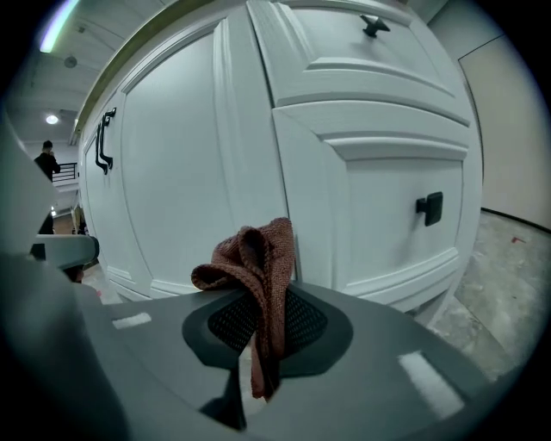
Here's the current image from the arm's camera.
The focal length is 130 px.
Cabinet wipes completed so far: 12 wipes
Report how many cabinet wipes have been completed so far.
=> 12 wipes have been completed so far.
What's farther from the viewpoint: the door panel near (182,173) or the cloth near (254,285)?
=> The door panel sits farther back.
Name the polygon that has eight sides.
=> An octagon.
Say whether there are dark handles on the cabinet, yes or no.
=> Yes, there are.
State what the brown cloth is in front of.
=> The brown cloth is in front of a white cabinet.
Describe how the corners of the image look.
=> The corners are dark, with a rounded fisheye-style vignette.
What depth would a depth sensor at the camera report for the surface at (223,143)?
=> 10 cm from the camera.
